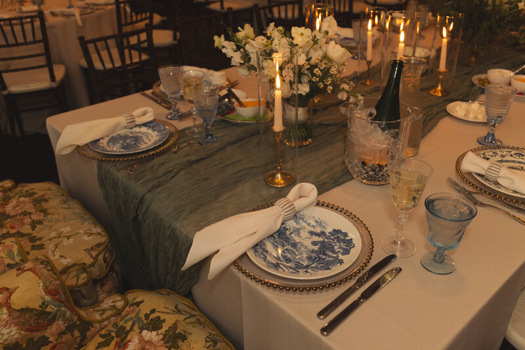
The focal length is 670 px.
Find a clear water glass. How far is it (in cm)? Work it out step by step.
Position in the image: (405, 200)
Edge pixels: (398, 255), (411, 158)
Size in pixels = sqrt((411 - 398)^2 + (255 - 158)^2) = 98 px
Actual size ≈ 22.0 cm
Distance from the camera = focal length * actual size / size in pixels = 670 * 22.0 / 98 = 150.4 cm
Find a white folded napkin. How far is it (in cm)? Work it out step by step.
Position in the image: (247, 229)
Edge pixels: (182, 267), (316, 190)
Size in pixels = sqrt((316 - 182)^2 + (267 - 190)^2) = 155 px
Actual size ≈ 34.7 cm
Distance from the camera = focal length * actual size / size in pixels = 670 * 34.7 / 155 = 150.0 cm
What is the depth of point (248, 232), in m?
1.503
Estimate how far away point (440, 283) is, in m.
1.427
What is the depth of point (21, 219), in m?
2.051
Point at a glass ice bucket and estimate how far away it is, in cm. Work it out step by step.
Position in the image: (375, 141)
Edge pixels: (360, 181), (401, 104)
Size in pixels = sqrt((401 - 360)^2 + (181 - 104)^2) = 87 px
Actual size ≈ 22.1 cm
Distance from the camera = focal length * actual size / size in pixels = 670 * 22.1 / 87 = 170.2 cm
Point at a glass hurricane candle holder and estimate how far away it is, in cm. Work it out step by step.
Position in the image: (278, 115)
Edge pixels: (277, 52), (279, 186)
Size in pixels = sqrt((279 - 277)^2 + (186 - 52)^2) = 134 px
Actual size ≈ 35.1 cm
Distance from the camera = focal length * actual size / size in pixels = 670 * 35.1 / 134 = 175.5 cm
